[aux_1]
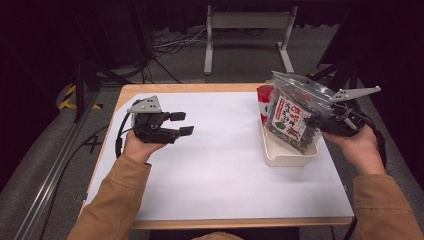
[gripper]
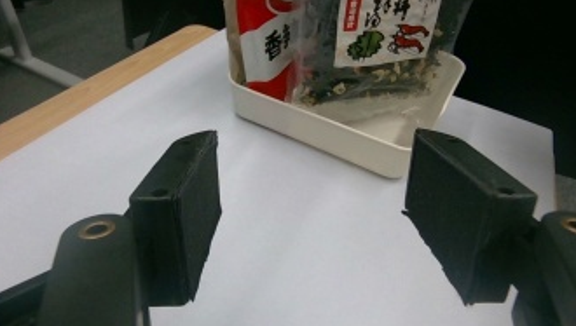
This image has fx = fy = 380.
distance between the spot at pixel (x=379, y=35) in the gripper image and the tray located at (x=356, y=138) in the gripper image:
10.1 cm
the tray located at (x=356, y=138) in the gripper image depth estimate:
37.8 cm
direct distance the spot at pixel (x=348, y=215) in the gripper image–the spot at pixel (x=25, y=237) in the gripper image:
27.6 cm
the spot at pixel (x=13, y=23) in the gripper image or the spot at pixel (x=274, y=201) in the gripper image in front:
The spot at pixel (x=274, y=201) in the gripper image
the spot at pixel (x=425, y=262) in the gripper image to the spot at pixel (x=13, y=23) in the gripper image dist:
183.0 cm
